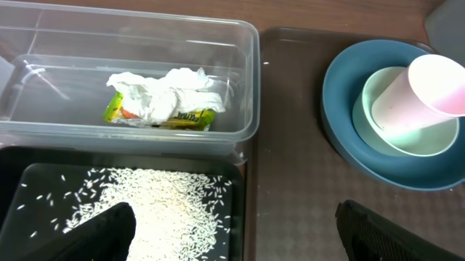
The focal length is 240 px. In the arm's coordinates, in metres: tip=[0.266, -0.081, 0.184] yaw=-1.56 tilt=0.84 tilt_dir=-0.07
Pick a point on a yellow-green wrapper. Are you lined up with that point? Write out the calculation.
Yellow-green wrapper: at (184, 119)
Where the gripper would land if lowered vertically: (218, 220)
Gap right in the picture ≈ -0.043 m
Gap up in the picture ≈ 0.110 m
Picture right, in the arm's axes = (cos(yaw), sin(yaw)) = (cos(-1.56), sin(-1.56)) = (0.011, -1.000)
Picture up, in the arm's axes = (-sin(yaw), cos(yaw)) = (1.000, 0.011)
Move = gap right * picture right + gap up * picture up = -0.043 * (0.011, -1.000) + 0.110 * (1.000, 0.011) = (0.110, 0.044) m
New position = tip + move = (0.266, -0.081) + (0.110, 0.044) = (0.376, -0.037) m
Length of the move = sqrt(0.110^2 + 0.044^2) = 0.118 m
Lined up (within 0.02 m)? 0.118 >= 0.02, so no
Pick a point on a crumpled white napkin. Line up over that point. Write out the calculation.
Crumpled white napkin: at (167, 91)
Where the gripper would land if lowered vertically: (218, 220)
Gap right in the picture ≈ -0.064 m
Gap up in the picture ≈ 0.140 m
Picture right, in the arm's axes = (cos(yaw), sin(yaw)) = (cos(-1.56), sin(-1.56)) = (0.011, -1.000)
Picture up, in the arm's axes = (-sin(yaw), cos(yaw)) = (1.000, 0.011)
Move = gap right * picture right + gap up * picture up = -0.064 * (0.011, -1.000) + 0.140 * (1.000, 0.011) = (0.139, 0.066) m
New position = tip + move = (0.266, -0.081) + (0.139, 0.066) = (0.405, -0.015) m
Length of the move = sqrt(0.139^2 + 0.066^2) = 0.154 m
Lined up already (within 0.02 m)? 0.154 >= 0.02, so no
